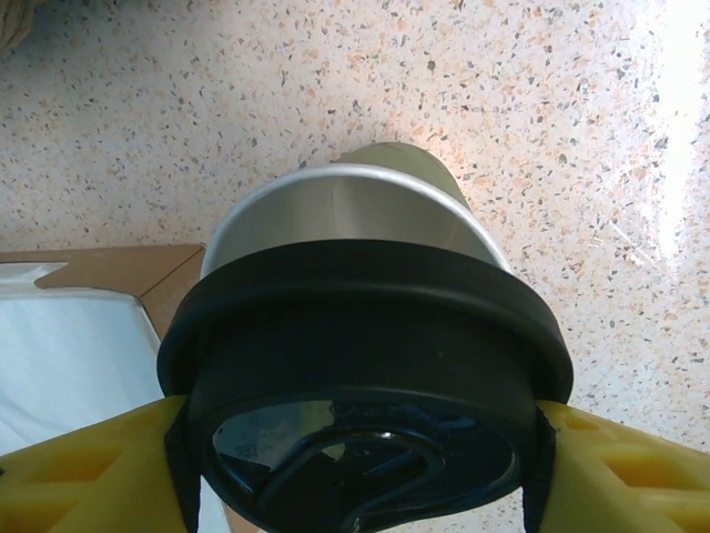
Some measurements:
(1) Give me the range from the camera to pixel [199, 412]. Use cm. Format: JSON
Solution: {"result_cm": 6.8}
(2) Pixel [671, 96] or pixel [536, 494], which one's closer? Format: JSON
Solution: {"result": "pixel [536, 494]"}
(3) If I drew a straight line from the black lid seen at [366, 368] to pixel [364, 429], how long would it be? Use cm. Format: JSON
Solution: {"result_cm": 2.2}
(4) depth from camera for the black lid seen at [366, 368]
Use cm. Format: JSON
Solution: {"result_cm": 5.8}
(5) Which one is farther, camera-wise: pixel [364, 429] or pixel [155, 94]? Format: JSON
Solution: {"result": "pixel [155, 94]"}
(6) How far away from the viewer does pixel [651, 448] sit? Use cm. Format: JSON
Solution: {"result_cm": 6.9}
(7) Give the depth of pixel [641, 451] relative to the camera. Use cm. Format: JSON
Solution: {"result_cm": 6.8}
